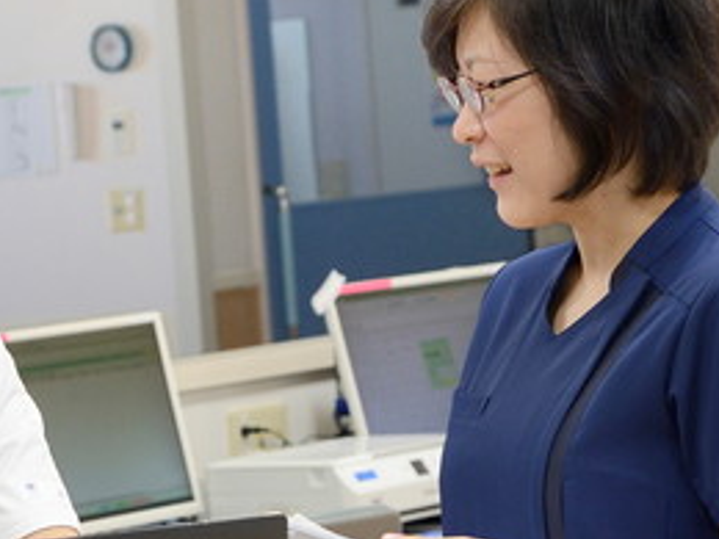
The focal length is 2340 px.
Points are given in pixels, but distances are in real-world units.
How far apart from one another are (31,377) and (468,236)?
3124mm

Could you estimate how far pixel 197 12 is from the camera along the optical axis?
260 inches

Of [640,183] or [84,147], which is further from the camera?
[84,147]

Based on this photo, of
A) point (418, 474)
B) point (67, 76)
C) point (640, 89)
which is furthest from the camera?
point (67, 76)

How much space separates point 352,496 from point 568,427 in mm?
2391

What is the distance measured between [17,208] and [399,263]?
1.26 metres

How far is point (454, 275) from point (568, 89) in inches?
118

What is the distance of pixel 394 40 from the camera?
702 cm

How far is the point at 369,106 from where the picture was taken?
22.9 feet

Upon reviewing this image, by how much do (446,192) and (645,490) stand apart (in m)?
5.31

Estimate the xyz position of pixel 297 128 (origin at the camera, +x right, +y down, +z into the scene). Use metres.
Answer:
(-0.18, -0.41, 6.85)

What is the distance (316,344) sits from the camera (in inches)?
190

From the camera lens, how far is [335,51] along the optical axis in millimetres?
6920

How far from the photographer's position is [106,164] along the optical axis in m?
6.49

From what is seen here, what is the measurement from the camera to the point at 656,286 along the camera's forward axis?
1.84 m

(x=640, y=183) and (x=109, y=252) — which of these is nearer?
(x=640, y=183)

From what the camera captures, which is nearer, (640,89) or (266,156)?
(640,89)

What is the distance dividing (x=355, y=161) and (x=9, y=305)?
1201 millimetres

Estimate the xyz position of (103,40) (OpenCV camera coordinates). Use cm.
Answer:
(-71, -64, 648)

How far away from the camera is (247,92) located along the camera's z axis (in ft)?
22.1

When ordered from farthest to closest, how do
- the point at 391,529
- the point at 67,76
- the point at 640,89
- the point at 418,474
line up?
the point at 67,76, the point at 418,474, the point at 391,529, the point at 640,89

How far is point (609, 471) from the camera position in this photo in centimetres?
180

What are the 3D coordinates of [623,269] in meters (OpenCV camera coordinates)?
(0.21, 0.00, 1.87)
